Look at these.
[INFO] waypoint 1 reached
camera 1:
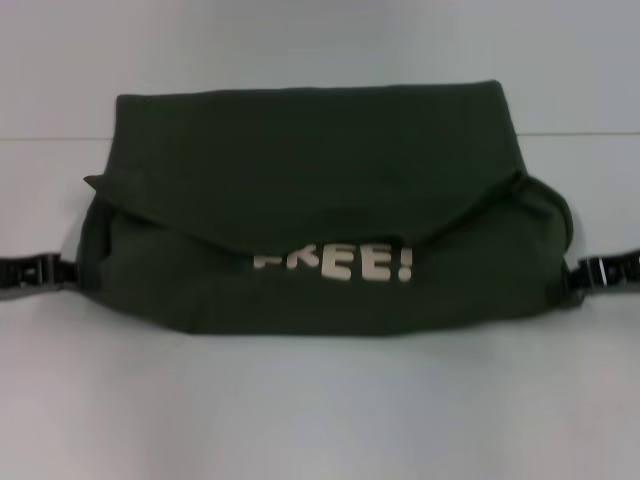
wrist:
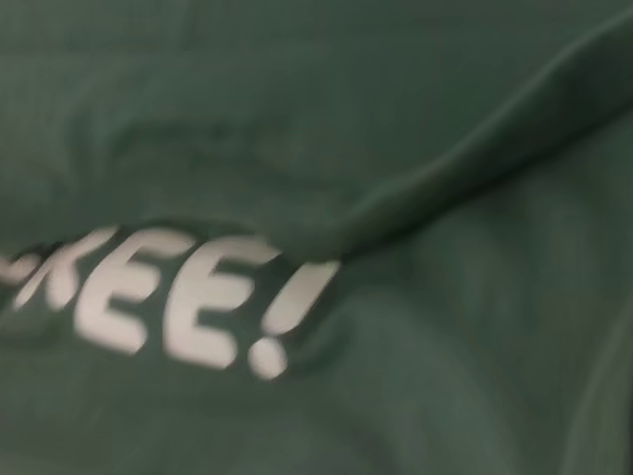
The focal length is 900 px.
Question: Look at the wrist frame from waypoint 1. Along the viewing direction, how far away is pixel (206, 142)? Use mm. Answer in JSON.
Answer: {"value_mm": 366}

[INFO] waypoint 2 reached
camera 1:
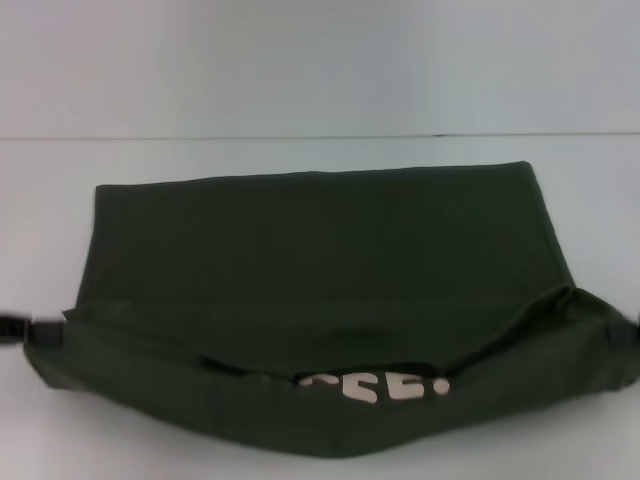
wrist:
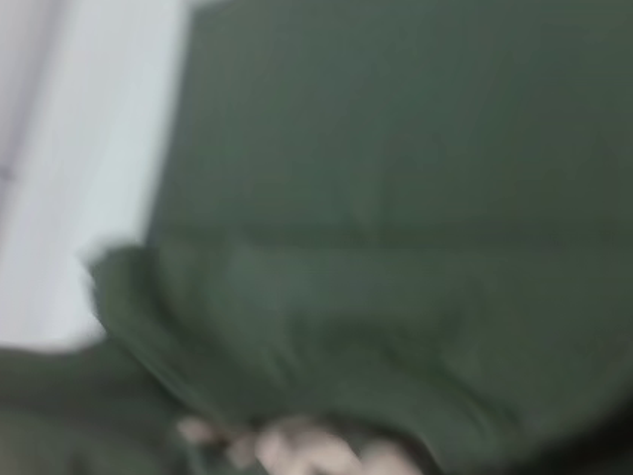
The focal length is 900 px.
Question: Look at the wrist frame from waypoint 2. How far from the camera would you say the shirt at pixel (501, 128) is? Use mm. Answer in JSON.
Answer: {"value_mm": 399}

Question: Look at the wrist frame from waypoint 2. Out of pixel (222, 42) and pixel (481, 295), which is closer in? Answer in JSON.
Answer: {"value": "pixel (481, 295)"}

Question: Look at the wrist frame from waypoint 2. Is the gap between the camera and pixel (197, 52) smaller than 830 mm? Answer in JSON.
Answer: {"value": true}

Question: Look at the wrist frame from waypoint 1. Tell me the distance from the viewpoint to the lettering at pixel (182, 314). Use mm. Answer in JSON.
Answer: {"value_mm": 335}

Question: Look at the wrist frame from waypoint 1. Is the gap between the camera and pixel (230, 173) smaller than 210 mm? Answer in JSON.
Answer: {"value": false}

